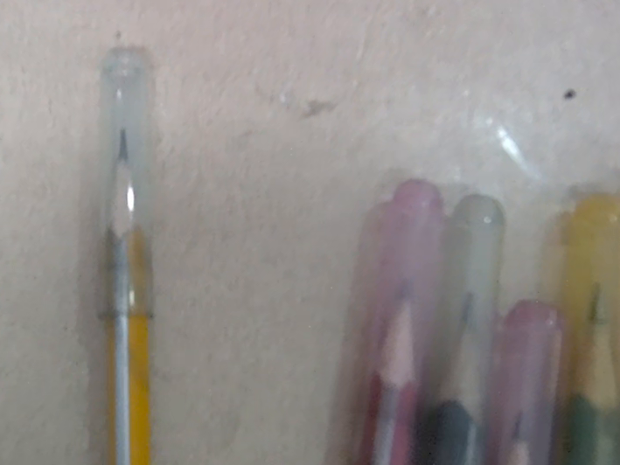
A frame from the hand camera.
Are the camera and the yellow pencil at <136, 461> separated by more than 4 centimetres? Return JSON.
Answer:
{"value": true}
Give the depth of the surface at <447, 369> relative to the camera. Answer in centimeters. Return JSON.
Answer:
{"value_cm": 11.1}
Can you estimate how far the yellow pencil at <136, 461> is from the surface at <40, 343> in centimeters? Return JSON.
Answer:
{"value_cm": 2.6}
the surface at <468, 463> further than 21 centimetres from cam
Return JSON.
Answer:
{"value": false}
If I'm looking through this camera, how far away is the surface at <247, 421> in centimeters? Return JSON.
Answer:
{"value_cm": 10.3}
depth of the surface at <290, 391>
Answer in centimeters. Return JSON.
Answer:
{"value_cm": 10.6}
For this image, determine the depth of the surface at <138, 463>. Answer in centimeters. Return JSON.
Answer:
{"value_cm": 9.4}
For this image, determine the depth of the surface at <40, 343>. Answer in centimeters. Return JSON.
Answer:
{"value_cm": 9.7}
